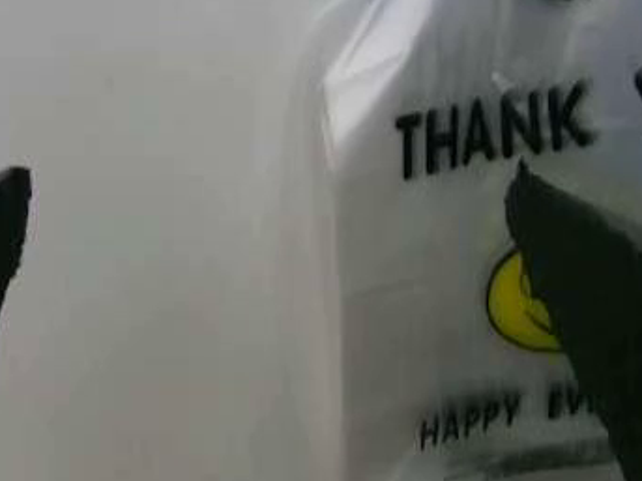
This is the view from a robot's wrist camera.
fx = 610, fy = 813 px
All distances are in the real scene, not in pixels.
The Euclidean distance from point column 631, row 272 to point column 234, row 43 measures 305 millimetres.
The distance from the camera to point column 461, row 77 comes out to 393 millimetres.
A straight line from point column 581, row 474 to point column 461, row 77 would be 208 millimetres long.
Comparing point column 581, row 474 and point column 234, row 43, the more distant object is point column 581, row 474.
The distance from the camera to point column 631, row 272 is 101 millimetres.
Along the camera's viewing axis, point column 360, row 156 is 364 millimetres out.
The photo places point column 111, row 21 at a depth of 348 millimetres.
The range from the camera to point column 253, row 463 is 409 millimetres.
